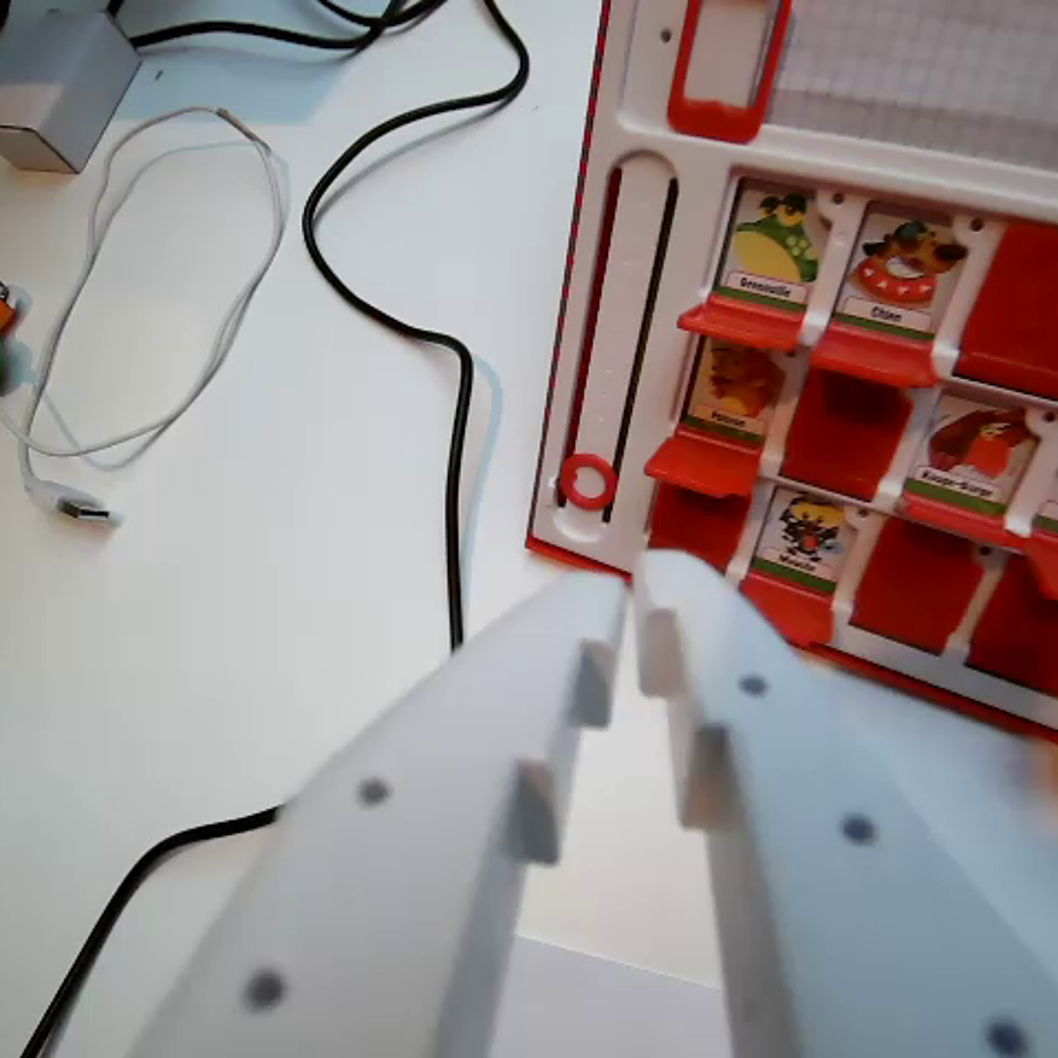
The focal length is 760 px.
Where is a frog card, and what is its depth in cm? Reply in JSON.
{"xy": [776, 241], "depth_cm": 19.7}
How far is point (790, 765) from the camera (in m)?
0.070
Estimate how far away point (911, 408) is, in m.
0.196
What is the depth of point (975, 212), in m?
0.174
